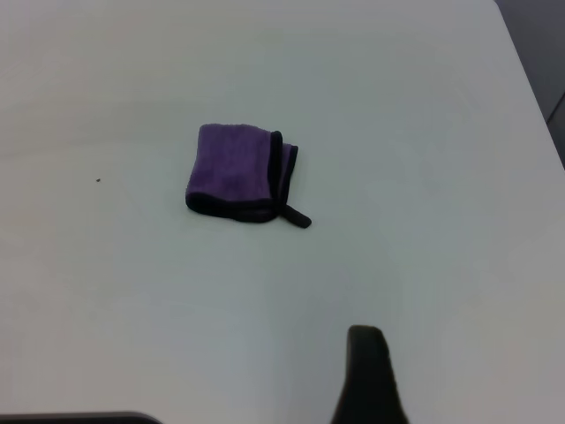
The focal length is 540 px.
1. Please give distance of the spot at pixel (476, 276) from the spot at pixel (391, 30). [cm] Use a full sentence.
Taking depth into account, the spot at pixel (476, 276) and the spot at pixel (391, 30) are 37.5 centimetres apart.
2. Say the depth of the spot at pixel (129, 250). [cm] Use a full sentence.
The z-distance from the camera to the spot at pixel (129, 250) is 55.0 centimetres.
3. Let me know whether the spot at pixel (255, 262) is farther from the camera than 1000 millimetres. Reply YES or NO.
NO
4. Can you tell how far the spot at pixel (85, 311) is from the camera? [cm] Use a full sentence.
Seen from the camera, the spot at pixel (85, 311) lies at a depth of 51.5 centimetres.
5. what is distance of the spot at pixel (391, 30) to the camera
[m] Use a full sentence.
Along the camera's viewing axis, the spot at pixel (391, 30) is 0.737 metres out.
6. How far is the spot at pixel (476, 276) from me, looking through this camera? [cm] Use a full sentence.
Measured from the camera, the spot at pixel (476, 276) is 53.5 centimetres away.
